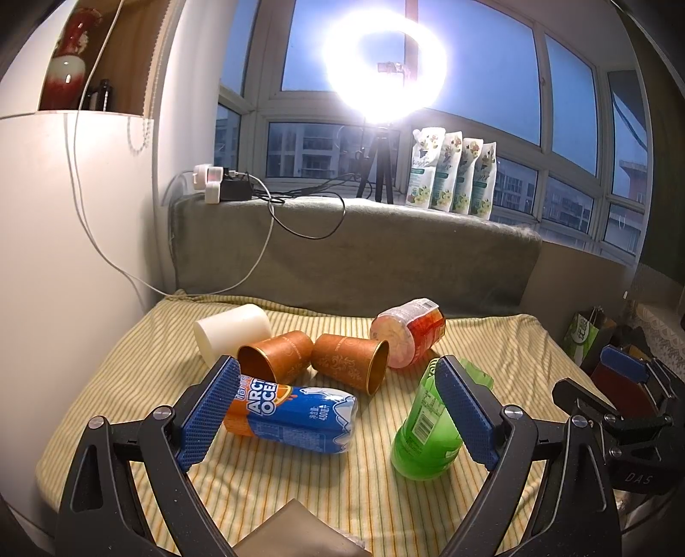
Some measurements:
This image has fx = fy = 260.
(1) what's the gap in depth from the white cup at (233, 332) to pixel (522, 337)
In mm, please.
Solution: Around 113 mm.
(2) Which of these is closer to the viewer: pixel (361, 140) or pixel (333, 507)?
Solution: Pixel (333, 507).
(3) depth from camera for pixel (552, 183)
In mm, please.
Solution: Around 1127 mm.
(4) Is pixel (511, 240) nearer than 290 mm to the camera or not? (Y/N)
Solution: N.
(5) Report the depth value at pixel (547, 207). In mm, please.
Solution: Around 1191 mm.
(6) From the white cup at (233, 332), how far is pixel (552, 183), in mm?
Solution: Around 1794 mm.
